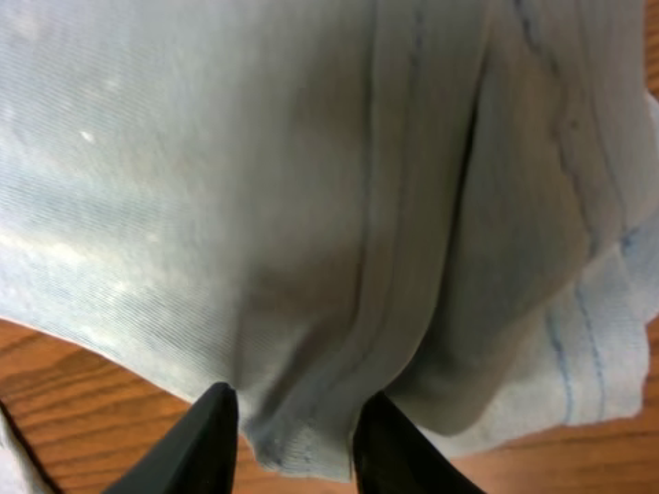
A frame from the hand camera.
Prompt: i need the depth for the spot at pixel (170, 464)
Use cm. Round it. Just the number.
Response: 6

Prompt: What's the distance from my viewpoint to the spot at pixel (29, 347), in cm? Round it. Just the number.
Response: 15

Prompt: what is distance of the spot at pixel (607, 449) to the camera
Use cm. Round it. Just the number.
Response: 14

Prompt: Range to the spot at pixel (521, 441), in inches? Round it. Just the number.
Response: 6

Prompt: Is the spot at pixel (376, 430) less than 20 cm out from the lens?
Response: Yep

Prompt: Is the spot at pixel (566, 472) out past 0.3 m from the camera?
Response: Nope

